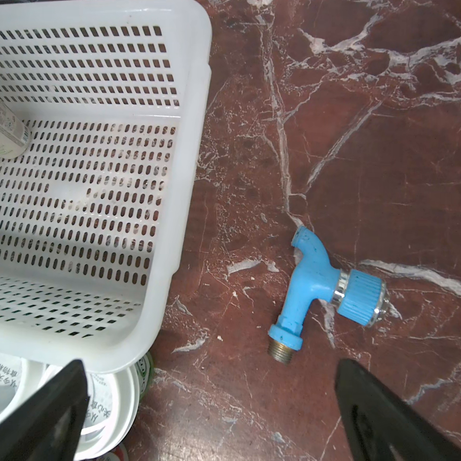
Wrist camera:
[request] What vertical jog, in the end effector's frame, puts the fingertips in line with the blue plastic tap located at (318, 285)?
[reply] 2.1 in down
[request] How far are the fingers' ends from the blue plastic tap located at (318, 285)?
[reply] 6.0 in
